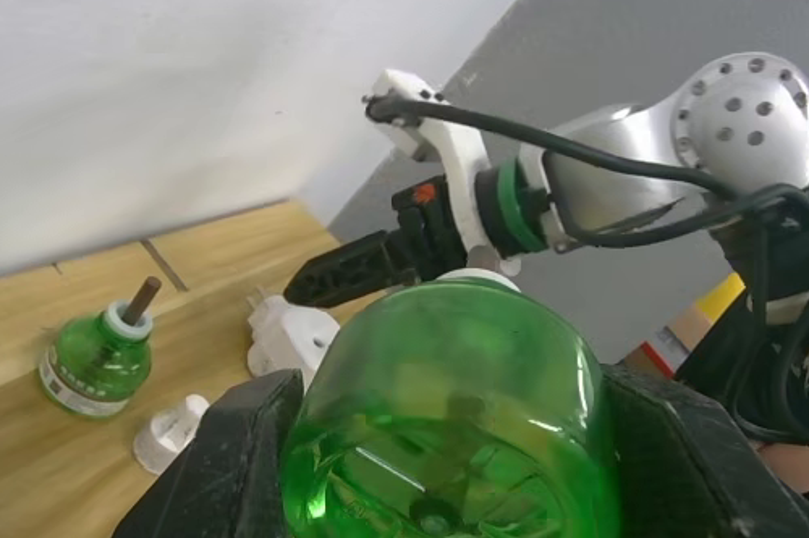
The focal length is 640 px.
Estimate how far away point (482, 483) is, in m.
0.082
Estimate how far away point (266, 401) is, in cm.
8.4
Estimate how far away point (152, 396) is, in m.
0.335
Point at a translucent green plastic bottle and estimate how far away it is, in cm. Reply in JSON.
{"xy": [447, 475], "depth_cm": 8.2}
